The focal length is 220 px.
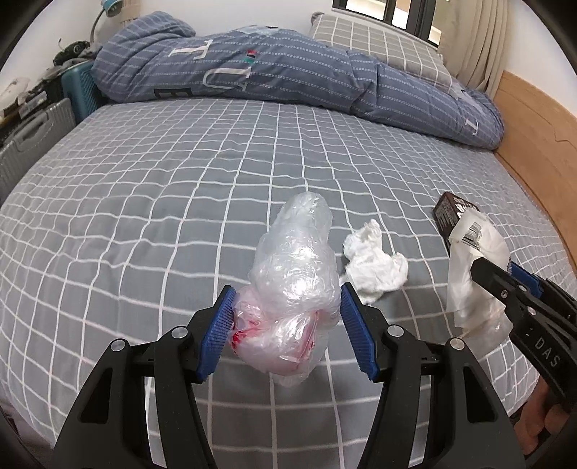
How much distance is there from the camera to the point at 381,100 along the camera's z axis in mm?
560

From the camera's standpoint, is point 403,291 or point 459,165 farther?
point 459,165

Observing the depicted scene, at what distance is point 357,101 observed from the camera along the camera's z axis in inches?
22.71

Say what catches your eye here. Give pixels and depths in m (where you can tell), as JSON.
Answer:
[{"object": "crumpled white tissue", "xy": [375, 265], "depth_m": 0.192}, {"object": "wrapper", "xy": [461, 293], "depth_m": 0.114}, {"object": "rolled blue duvet", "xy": [289, 72], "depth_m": 0.507}, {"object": "crumpled clear plastic bag", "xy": [294, 274]}, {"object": "bed", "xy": [180, 188], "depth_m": 0.269}]

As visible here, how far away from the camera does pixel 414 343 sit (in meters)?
0.07

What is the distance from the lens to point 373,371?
61 millimetres

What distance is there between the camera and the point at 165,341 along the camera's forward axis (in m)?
0.07

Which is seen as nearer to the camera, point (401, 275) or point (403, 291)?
point (401, 275)

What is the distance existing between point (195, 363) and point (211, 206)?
21.4 cm

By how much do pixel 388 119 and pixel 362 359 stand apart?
0.76 meters

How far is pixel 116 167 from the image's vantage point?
11.68 inches

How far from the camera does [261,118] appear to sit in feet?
1.62

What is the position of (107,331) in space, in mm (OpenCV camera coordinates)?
(-156, 82, 133)

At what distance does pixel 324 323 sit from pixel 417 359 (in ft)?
0.16

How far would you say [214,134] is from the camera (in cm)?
40.5

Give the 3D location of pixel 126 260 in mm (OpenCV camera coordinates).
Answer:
(-164, 24, 183)

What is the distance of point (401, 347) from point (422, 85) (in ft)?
2.80

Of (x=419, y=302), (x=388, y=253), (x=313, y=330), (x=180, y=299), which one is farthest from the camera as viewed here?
(x=388, y=253)
